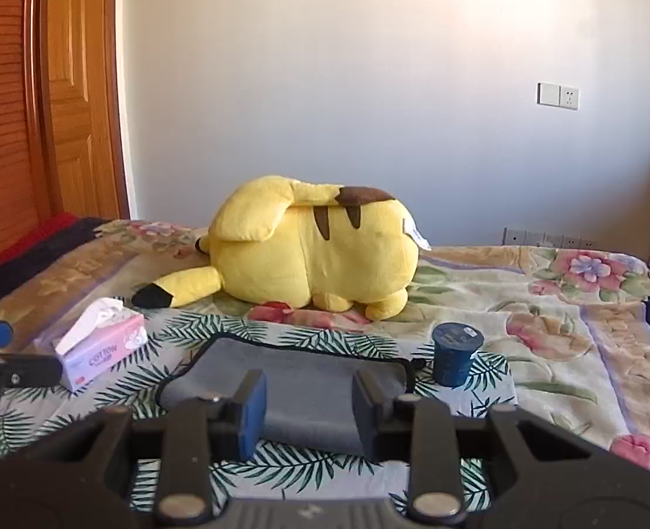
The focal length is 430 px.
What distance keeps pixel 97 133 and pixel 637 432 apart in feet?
6.906

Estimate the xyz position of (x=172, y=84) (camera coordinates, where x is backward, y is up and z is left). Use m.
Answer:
(-1.760, 0.821, 0.681)

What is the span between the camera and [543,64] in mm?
1377

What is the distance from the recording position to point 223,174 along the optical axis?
187.7cm

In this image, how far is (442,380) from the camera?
542 millimetres

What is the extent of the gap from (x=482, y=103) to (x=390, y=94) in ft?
1.180

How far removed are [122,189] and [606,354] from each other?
204.2cm

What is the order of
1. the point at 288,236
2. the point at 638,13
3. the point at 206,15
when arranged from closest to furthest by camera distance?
the point at 288,236 → the point at 638,13 → the point at 206,15

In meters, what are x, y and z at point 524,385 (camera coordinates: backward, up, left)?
(-0.561, -0.172, -0.288)

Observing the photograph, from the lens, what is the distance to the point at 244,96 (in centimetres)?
171.5

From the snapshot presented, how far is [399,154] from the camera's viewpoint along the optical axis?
5.454ft

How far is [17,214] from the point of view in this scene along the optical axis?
854mm

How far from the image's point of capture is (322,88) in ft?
5.357

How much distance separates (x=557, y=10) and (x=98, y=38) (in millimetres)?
1943

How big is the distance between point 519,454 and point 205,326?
0.651 meters

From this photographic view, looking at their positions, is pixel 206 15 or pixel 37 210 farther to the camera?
pixel 206 15

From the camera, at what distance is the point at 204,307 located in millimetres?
744

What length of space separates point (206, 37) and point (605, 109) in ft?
5.477

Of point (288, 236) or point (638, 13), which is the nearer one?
point (288, 236)

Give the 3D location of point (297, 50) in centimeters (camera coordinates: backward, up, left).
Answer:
(-159.2, 86.1, 10.5)

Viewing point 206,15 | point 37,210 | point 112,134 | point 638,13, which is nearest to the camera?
point 37,210

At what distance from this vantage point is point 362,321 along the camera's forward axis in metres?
0.755

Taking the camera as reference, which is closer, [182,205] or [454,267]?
[454,267]
